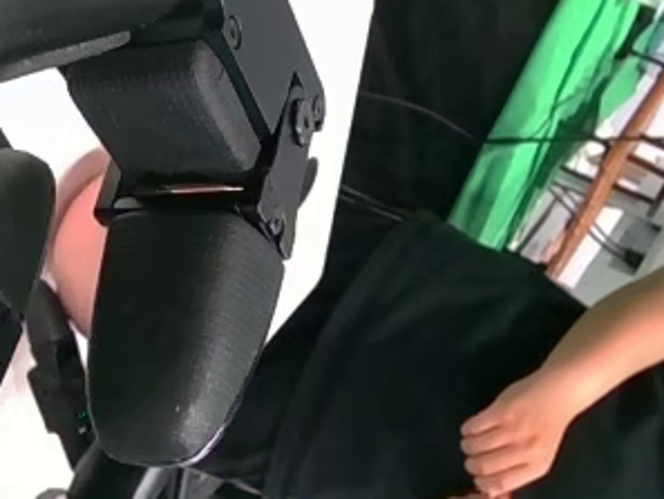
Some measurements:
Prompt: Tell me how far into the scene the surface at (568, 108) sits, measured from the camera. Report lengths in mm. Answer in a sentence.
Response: The camera is separated from the surface at (568, 108) by 1186 millimetres.

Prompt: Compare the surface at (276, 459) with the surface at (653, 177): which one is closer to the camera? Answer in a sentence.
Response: Looking at the surface at (276, 459) and the surface at (653, 177), the camera sits closer to the surface at (276, 459).

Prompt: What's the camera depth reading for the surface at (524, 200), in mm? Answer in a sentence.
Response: The camera is separated from the surface at (524, 200) by 1269 millimetres.

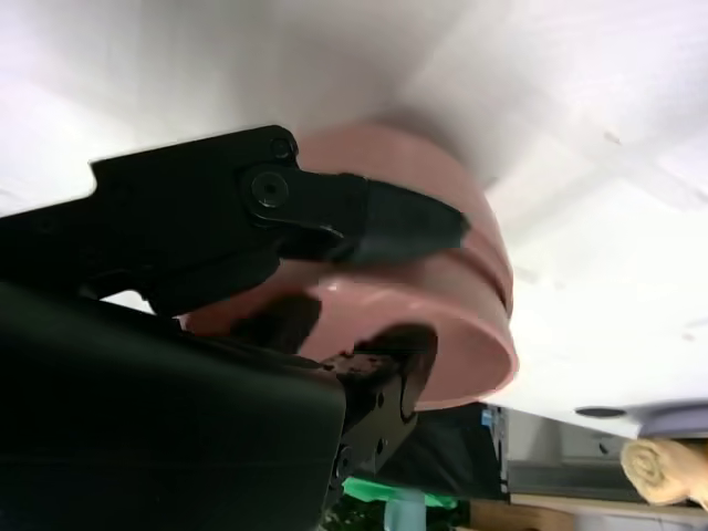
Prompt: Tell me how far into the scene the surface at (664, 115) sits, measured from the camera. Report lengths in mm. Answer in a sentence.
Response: The camera is separated from the surface at (664, 115) by 162 millimetres.

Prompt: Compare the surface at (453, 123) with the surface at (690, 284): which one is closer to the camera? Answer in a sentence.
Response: Looking at the surface at (453, 123) and the surface at (690, 284), the camera sits closer to the surface at (453, 123).

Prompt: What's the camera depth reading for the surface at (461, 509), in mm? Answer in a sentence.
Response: The camera is separated from the surface at (461, 509) by 2012 millimetres.

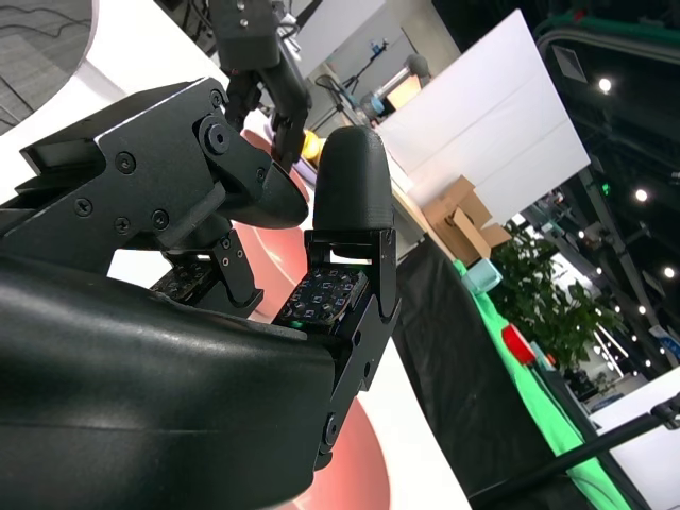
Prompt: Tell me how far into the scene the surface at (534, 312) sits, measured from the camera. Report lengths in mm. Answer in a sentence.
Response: The camera is separated from the surface at (534, 312) by 3697 millimetres.

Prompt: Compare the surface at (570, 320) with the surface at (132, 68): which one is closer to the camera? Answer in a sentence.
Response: Looking at the surface at (570, 320) and the surface at (132, 68), the camera sits closer to the surface at (132, 68).

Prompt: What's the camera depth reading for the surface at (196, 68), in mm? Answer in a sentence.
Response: The camera is separated from the surface at (196, 68) by 730 millimetres.

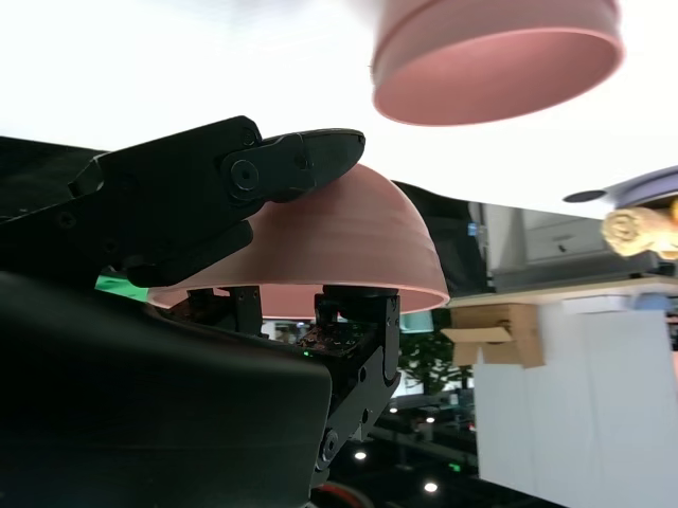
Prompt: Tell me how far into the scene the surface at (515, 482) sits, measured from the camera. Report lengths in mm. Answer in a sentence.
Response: The camera is separated from the surface at (515, 482) by 2155 millimetres.

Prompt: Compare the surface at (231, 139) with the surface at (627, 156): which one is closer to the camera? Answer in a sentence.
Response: Looking at the surface at (231, 139) and the surface at (627, 156), the camera sits closer to the surface at (231, 139).

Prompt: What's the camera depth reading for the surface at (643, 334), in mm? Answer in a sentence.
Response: The camera is separated from the surface at (643, 334) by 1727 millimetres.

